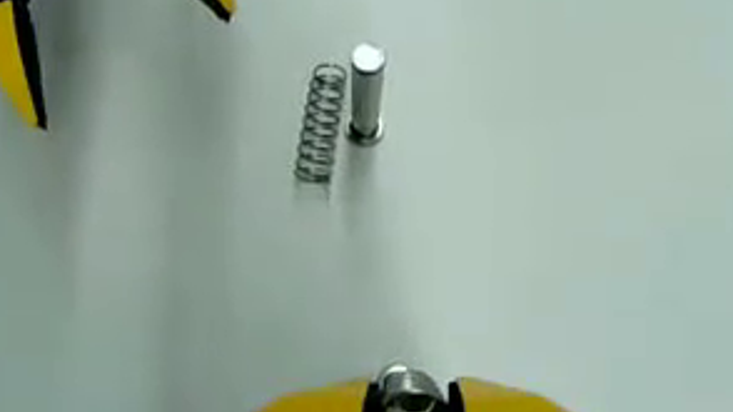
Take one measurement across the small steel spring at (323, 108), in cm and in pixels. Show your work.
True span ~ 5.2 cm
Edges: (312, 180), (331, 66)
Span in the image = sqrt((331 - 312)**2 + (180 - 66)**2) = 116 px
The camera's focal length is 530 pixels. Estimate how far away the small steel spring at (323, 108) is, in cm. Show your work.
Distance from the camera = focal length * true span / span in the image = 530 * 5.2 / 116 = 23.8 cm
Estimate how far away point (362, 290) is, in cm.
20.3
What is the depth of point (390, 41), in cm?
25.5
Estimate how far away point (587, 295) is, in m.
0.211
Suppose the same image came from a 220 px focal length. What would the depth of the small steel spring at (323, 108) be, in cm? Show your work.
Distance from the camera = focal length * true span / span in the image = 220 * 5.2 / 116 = 9.9 cm
